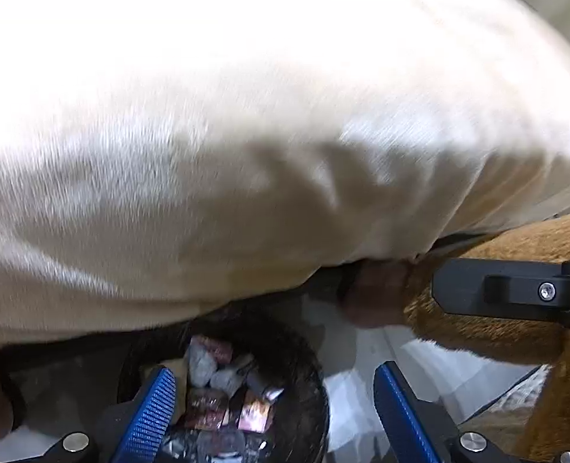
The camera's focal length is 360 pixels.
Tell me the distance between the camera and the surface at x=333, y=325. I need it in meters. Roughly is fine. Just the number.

0.61

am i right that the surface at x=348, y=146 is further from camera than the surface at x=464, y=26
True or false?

False.

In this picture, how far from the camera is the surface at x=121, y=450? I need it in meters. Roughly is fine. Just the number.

0.07

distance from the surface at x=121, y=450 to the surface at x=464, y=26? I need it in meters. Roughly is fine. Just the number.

0.35

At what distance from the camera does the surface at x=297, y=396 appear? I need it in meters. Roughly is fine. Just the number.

0.44

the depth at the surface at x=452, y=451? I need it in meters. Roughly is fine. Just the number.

0.07

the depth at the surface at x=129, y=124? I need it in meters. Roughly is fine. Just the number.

0.11

